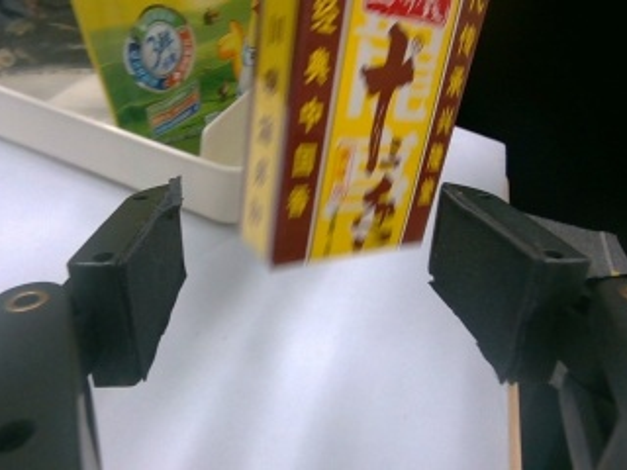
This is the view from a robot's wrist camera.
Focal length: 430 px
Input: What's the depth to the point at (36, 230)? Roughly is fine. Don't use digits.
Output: Twenty-three centimetres
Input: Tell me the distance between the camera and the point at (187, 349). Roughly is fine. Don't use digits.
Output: Twenty centimetres
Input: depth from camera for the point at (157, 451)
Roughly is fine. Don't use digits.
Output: Seventeen centimetres
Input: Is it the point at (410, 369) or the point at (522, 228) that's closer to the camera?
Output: The point at (522, 228)
